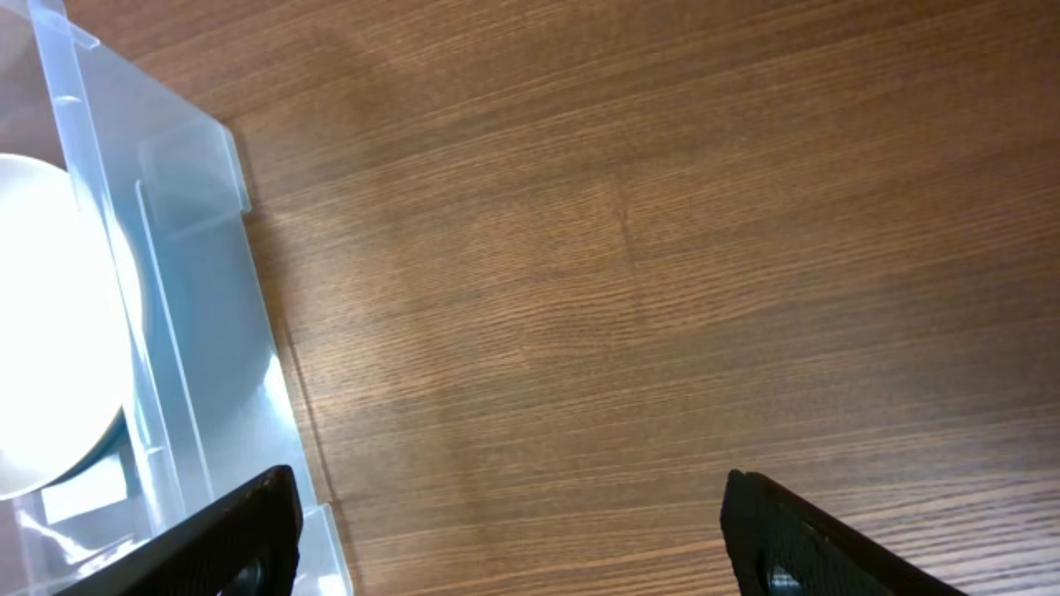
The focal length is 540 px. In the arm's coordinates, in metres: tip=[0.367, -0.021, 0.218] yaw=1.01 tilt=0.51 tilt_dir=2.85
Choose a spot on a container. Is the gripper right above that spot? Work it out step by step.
Container: at (93, 118)
Spot straight below the gripper: (584, 379)
Offset right in the image: about -0.214 m
Offset up in the image: about 0.123 m
Image right, in the arm's axes = (cos(yaw), sin(yaw)) = (cos(1.01), sin(1.01)) = (0.532, 0.847)
Image up, in the arm's axes = (-sin(yaw), cos(yaw)) = (-0.847, 0.532)
Move = offset right * image right + offset up * image up = -0.214 * (0.532, 0.847) + 0.123 * (-0.847, 0.532) = (-0.218, -0.116) m
Target = tip + move = (0.367, -0.021) + (-0.218, -0.116) = (0.149, -0.137) m
Distance to move = sqrt((-0.218)^2 + (-0.116)^2) = 0.247 m
Lined up (within 0.02 m)? 0.247 >= 0.02, so no
